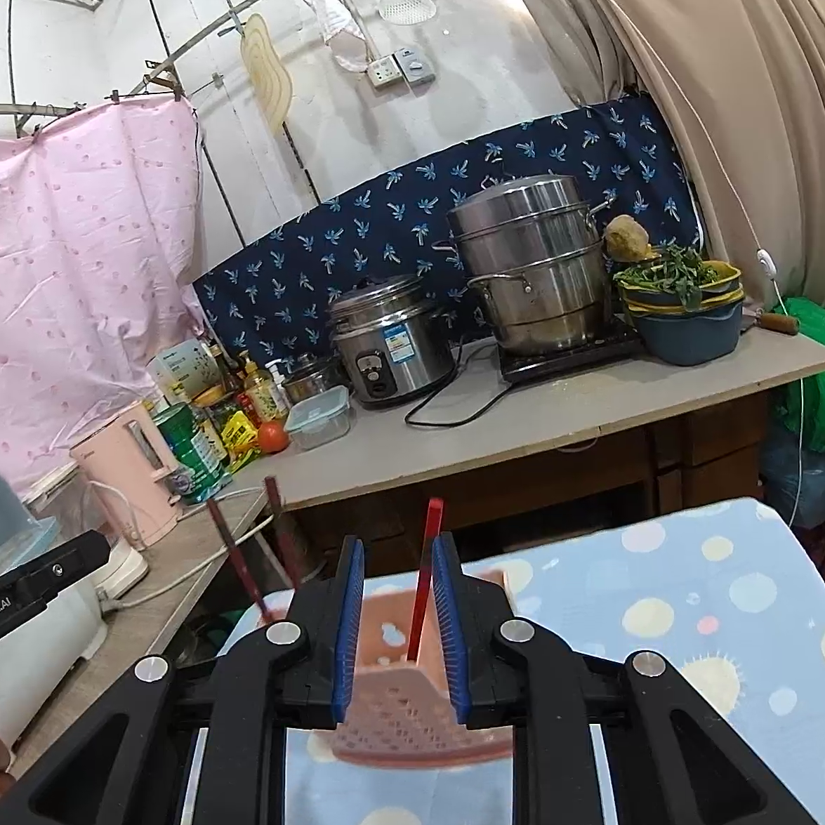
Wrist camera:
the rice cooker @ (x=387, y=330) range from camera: 88.7 centimetres
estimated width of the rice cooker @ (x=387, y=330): 23.6 centimetres
